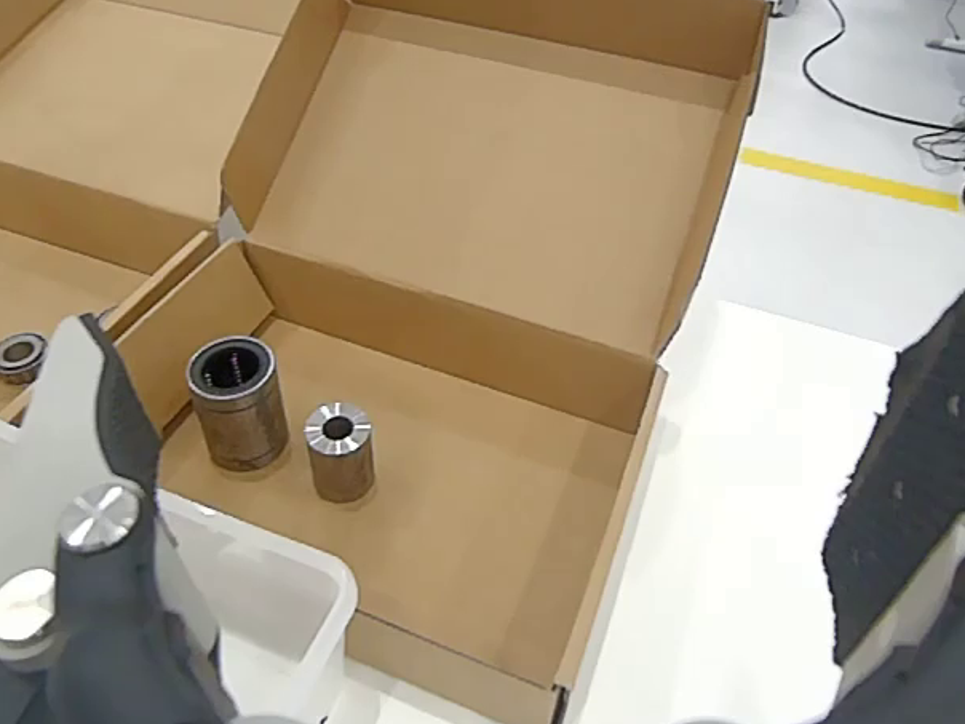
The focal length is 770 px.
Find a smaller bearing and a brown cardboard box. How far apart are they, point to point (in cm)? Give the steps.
Smaller bearing: pixel (16, 357), depth: about 51.6 cm
Brown cardboard box: pixel (478, 163), depth: about 52.0 cm
Offset across the image: about 34.4 cm
Depth offset = 52.0 - 51.6 = 0.4 cm
Distance = sqrt(offset across the image^2 + depth offset^2) = sqrt(34.4^2 + 0.4^2) = 34.4 cm
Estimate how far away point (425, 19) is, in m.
0.554
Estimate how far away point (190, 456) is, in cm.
47.9
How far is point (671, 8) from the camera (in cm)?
47.9
